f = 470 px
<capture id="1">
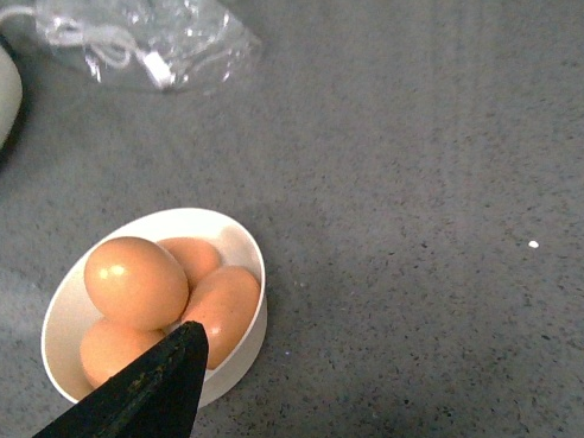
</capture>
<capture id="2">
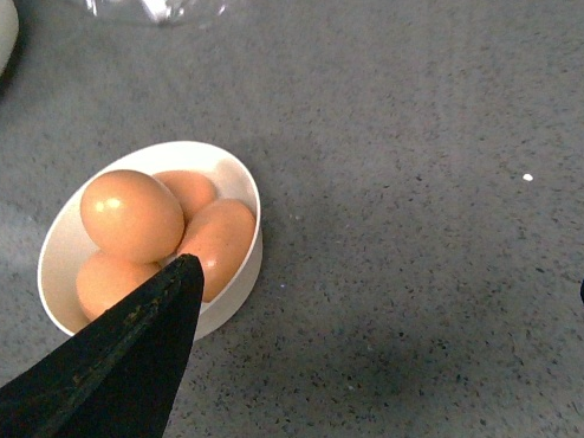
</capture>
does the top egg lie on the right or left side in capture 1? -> Left
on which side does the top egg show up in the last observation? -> Left
